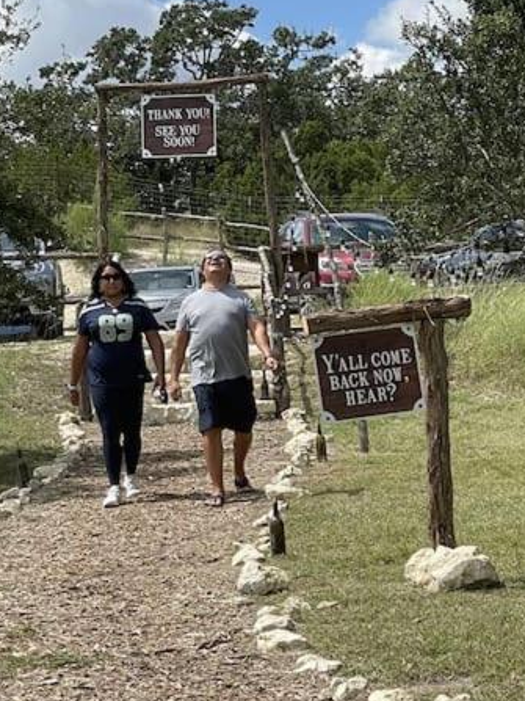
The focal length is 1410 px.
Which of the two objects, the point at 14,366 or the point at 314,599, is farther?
the point at 14,366

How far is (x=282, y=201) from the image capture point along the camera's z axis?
115 feet

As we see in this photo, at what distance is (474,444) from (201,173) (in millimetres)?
35656

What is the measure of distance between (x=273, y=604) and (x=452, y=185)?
2.67 m

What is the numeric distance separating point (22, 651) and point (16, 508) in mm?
3945

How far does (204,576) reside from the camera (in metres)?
7.30

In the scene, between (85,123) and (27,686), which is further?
(85,123)

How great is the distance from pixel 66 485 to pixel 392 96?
4074 mm

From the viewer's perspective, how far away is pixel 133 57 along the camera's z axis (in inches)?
2283

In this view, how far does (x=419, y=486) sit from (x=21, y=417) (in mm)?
7145

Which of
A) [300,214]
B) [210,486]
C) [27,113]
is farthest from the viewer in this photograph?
[300,214]

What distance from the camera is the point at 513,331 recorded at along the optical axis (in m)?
16.2

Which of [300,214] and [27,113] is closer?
[27,113]

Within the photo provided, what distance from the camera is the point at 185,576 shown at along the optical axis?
7352 millimetres

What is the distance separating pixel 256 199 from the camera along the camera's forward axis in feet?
120

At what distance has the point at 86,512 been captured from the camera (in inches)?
379

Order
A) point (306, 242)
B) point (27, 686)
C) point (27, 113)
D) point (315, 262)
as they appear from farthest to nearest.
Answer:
point (306, 242) → point (315, 262) → point (27, 113) → point (27, 686)

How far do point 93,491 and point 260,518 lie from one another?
225 cm

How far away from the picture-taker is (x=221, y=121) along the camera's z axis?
163 feet

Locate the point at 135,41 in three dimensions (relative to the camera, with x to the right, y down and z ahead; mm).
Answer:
(-5177, -12588, 57558)

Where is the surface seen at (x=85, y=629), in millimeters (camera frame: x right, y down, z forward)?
(-807, 1271, 6393)

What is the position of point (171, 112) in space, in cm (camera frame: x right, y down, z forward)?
(-89, -233, 1384)

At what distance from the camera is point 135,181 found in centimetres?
4447
